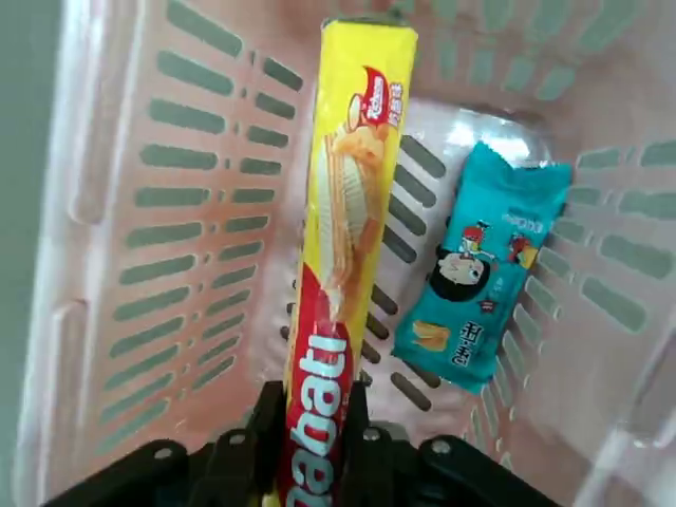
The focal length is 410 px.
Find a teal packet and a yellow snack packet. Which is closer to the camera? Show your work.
Teal packet: pixel (508, 206), depth ≈ 20.6 cm
Yellow snack packet: pixel (367, 58), depth ≈ 9.9 cm
Compare the depths: 9.9 < 20.6
Answer: yellow snack packet
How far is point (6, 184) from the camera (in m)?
0.335
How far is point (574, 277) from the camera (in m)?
0.168
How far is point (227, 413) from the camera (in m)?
0.259
